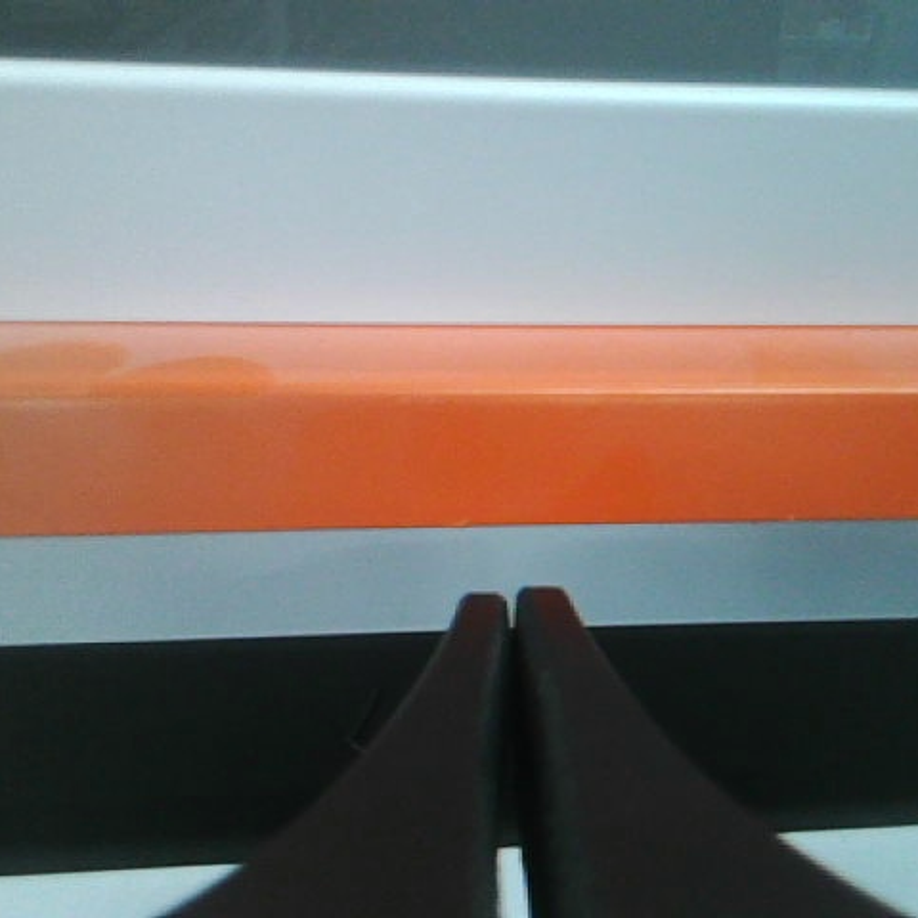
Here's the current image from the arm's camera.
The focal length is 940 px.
<question>to reach the orange strip located at (60, 429) do the jaws go right? (Y/N)</question>
<answer>N.</answer>
<question>Forward gap along the approach axis between gripper tips and the orange strip located at (60, 429)?</question>
<answer>The orange strip located at (60, 429): 1.9 cm.</answer>
<question>how about the orange strip located at (60, 429), up or down from the gripper's centerline in the gripper cam?</question>
<answer>Nudge it up.</answer>
